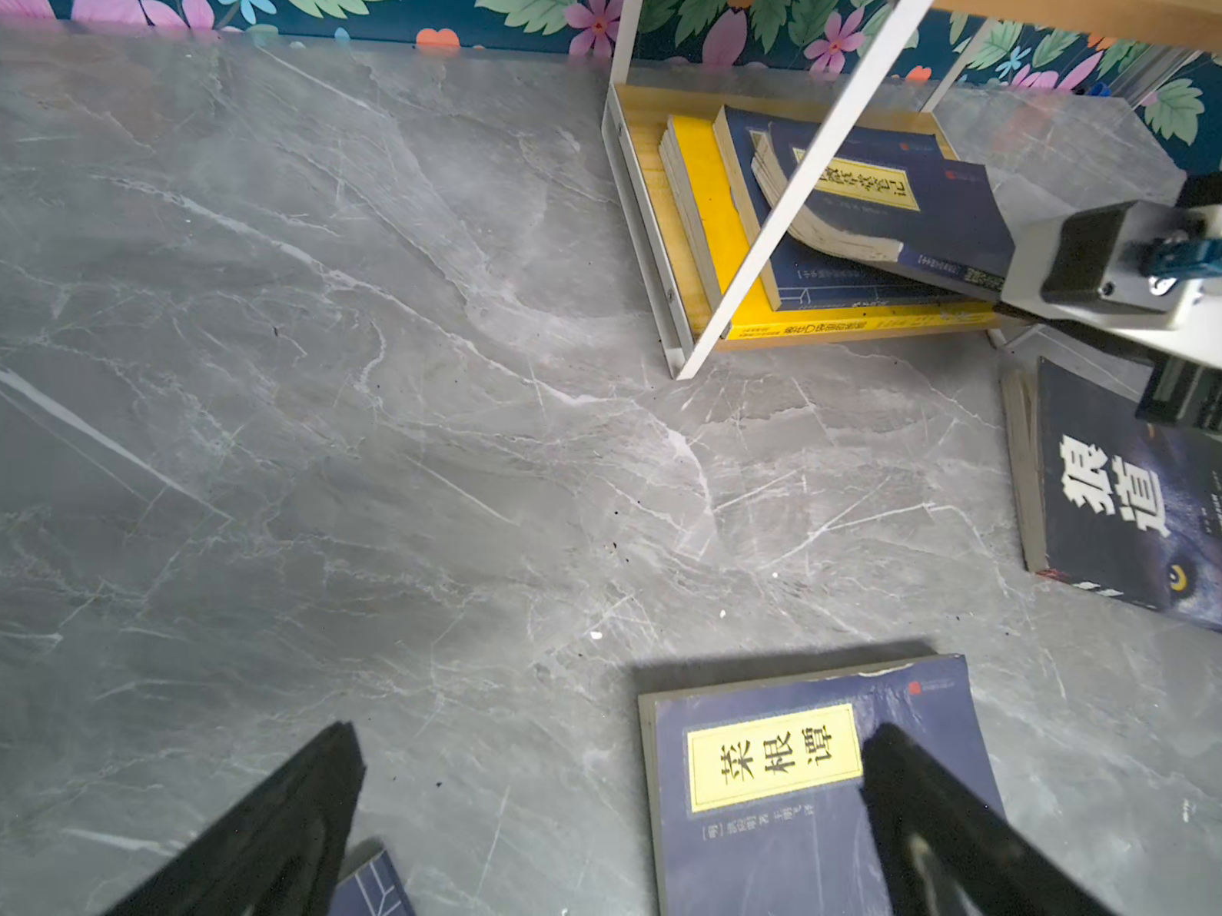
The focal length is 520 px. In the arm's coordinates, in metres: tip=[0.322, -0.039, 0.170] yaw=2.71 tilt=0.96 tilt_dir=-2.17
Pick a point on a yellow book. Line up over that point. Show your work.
Yellow book: pixel (688, 149)
Where the gripper would land: (544, 742)
Error right in the image ≈ 0.063 m
Error up in the image ≈ 0.302 m
Image right, in the arm's axes = (cos(yaw), sin(yaw)) = (cos(2.71), sin(2.71)) = (-0.908, 0.418)
Image up, in the arm's axes = (-sin(yaw), cos(yaw)) = (-0.418, -0.908)
Move = error right × image right + error up × image up = 0.063 × (-0.908, 0.418) + 0.302 × (-0.418, -0.908) = (-0.183, -0.248) m
Target = tip + move = (0.322, -0.039) + (-0.183, -0.248) = (0.139, -0.287) m
Length of the move = √((-0.183)² + (-0.248)²) = 0.308 m
Lined up to begin with (within 0.02 m)? 0.308 ≥ 0.02, so no
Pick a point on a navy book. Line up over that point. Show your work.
Navy book: pixel (811, 280)
Where the gripper would land: (544, 742)
Error right in the image ≈ 0.134 m
Error up in the image ≈ 0.221 m
Image right, in the arm's axes = (cos(yaw), sin(yaw)) = (cos(2.71), sin(2.71)) = (-0.908, 0.418)
Image up, in the arm's axes = (-sin(yaw), cos(yaw)) = (-0.418, -0.908)
Move = error right × image right + error up × image up = 0.134 × (-0.908, 0.418) + 0.221 × (-0.418, -0.908) = (-0.214, -0.145) m
Target = tip + move = (0.322, -0.039) + (-0.214, -0.145) = (0.108, -0.184) m
Length of the move = √((-0.214)² + (-0.145)²) = 0.258 m
Lined up to begin with (within 0.02 m)? 0.258 ≥ 0.02, so no
